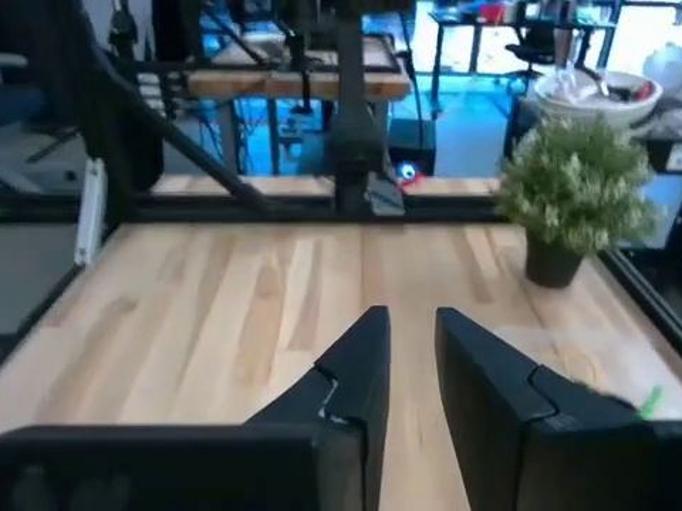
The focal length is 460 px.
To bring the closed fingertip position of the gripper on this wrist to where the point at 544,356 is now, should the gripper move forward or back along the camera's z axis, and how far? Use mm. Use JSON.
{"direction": "forward", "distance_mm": 383}

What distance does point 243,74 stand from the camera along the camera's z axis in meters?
1.656

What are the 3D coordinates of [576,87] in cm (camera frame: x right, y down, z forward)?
(66.0, -47.2, 123.8)

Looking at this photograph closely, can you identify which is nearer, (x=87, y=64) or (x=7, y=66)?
(x=87, y=64)

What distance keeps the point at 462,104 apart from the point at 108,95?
4.171m

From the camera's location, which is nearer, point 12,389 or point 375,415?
point 375,415

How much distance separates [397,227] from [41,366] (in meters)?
0.491

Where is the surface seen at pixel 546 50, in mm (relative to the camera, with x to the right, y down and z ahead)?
(1921, -1920, 4147)

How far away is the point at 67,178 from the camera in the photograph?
2739 mm

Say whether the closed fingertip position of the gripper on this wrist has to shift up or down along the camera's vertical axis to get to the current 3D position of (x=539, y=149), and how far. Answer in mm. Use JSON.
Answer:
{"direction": "up", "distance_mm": 139}

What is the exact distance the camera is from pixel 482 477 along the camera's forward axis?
75mm

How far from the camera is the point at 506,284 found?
604mm

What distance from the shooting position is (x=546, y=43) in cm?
410.9

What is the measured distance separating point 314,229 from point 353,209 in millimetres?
69

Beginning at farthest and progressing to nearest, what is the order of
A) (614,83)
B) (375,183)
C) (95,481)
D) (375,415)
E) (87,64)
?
(614,83) → (375,183) → (87,64) → (375,415) → (95,481)

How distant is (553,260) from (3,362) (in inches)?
24.63

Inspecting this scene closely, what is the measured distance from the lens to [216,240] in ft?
2.328

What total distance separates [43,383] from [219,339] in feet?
0.554

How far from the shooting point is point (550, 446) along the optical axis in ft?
0.169

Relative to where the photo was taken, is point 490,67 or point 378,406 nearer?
point 378,406

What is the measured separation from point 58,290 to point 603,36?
4.942 m

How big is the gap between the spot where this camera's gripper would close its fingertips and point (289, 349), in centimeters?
41.7

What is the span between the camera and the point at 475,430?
0.077 metres

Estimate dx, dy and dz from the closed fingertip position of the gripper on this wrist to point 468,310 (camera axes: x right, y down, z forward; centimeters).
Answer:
(13.8, 5.0, 45.4)

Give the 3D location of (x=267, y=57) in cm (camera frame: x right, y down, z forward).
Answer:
(-26.5, -72.8, 171.6)

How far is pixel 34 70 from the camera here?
2.636m

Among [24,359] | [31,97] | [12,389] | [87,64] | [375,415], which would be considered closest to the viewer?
[375,415]
